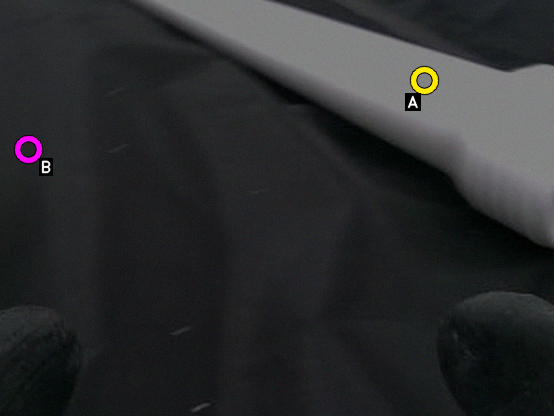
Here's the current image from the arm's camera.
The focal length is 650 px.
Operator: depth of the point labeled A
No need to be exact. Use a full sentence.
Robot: The distance from the camera to the point labeled A is 233mm.
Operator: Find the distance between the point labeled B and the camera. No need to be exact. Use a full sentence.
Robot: Along the camera's viewing axis, the point labeled B is 237mm out.
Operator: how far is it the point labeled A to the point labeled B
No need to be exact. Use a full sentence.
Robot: Going straight from the point labeled A to the point labeled B covers 145mm.
